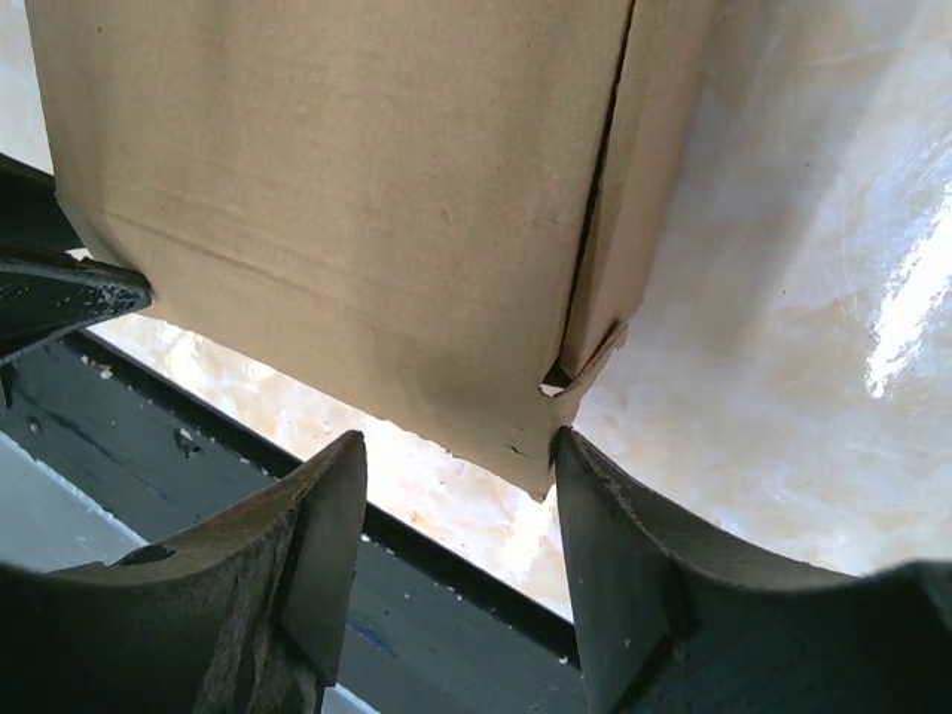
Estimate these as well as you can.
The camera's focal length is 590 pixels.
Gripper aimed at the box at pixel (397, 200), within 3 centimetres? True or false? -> False
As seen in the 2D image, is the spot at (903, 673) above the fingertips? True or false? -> False
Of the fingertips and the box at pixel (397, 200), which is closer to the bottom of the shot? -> The fingertips
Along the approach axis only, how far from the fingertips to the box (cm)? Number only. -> 2.9
